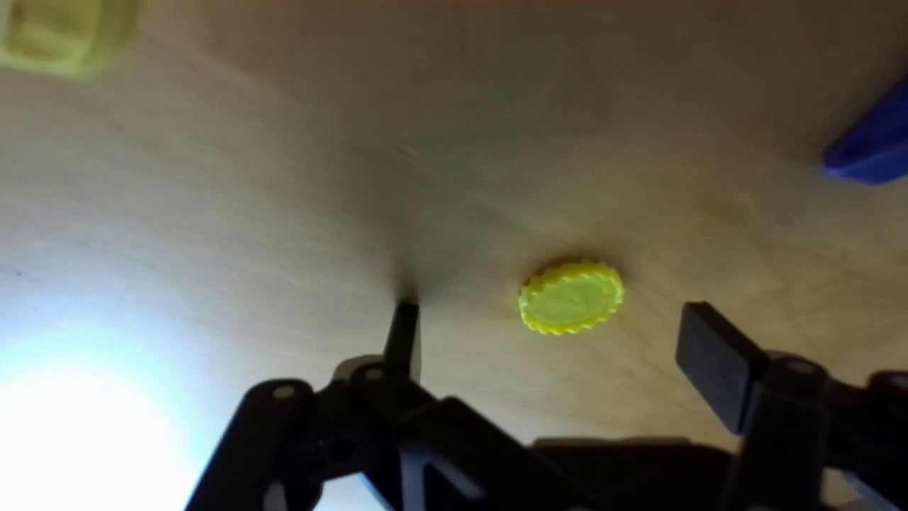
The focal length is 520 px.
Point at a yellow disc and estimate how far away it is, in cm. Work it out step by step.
Location: (572, 298)
Endpoints: (518, 308), (623, 284)
Apparent size = √((623 - 518)² + (308 - 284)²) = 108 px
True size ≈ 3.1 cm
Distance = focal length × true size / apparent size = 520 × 3.1 / 108 = 14.9 cm
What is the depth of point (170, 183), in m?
0.109
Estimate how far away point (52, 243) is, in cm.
11.8
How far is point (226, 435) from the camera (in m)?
0.095
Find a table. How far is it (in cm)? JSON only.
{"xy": [247, 213], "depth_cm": 11.8}
